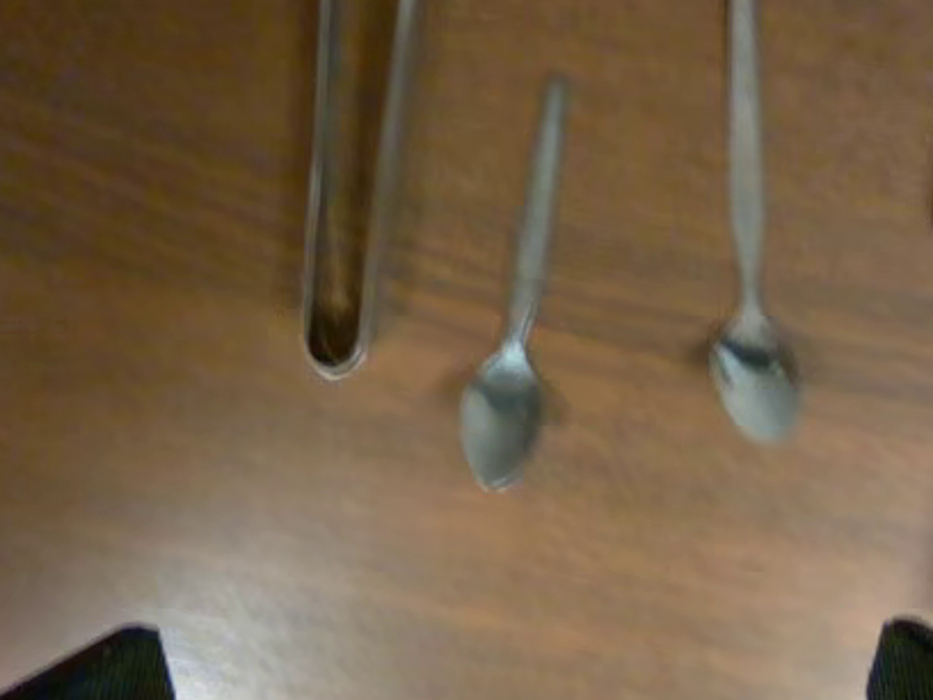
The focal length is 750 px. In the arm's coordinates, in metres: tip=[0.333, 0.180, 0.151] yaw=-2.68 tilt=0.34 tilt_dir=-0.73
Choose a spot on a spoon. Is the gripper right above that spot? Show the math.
Spoon: at (506, 394)
Going straight down, the gripper lands at: (585, 433)
Error right in the image ≈ -0.027 m
Error up in the image ≈ 0.013 m
Image right, in the arm's axes = (cos(yaw), sin(yaw)) = (cos(-2.68), sin(-2.68)) = (-0.895, -0.445)
Image up, in the arm's axes = (-sin(yaw), cos(yaw)) = (0.445, -0.895)
Move = error right × image right + error up × image up = -0.027 × (-0.895, -0.445) + 0.013 × (0.445, -0.895) = (0.030, 0.000) m
Target = tip + move = (0.333, 0.180) + (0.030, 0.000) = (0.363, 0.180) m
Length of the move = √(0.030² + 0.000²) = 0.030 m
Lined up (within 0.02 m)? 0.030 ≥ 0.02, so no
